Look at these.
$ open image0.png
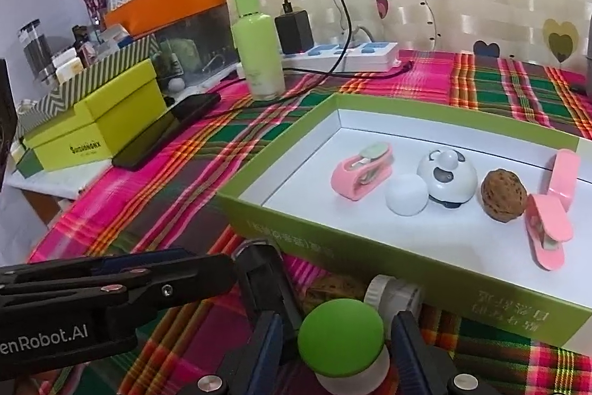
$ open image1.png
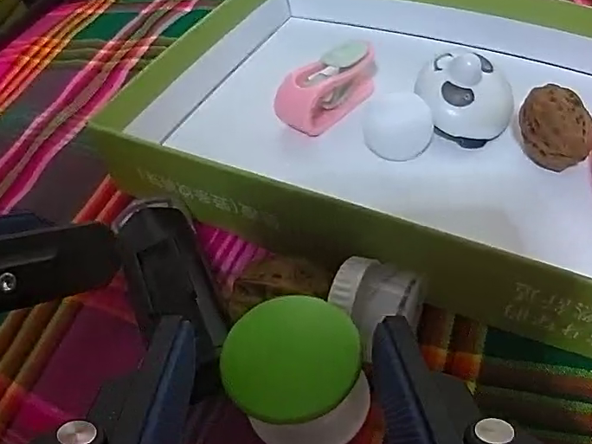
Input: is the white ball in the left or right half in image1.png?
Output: right
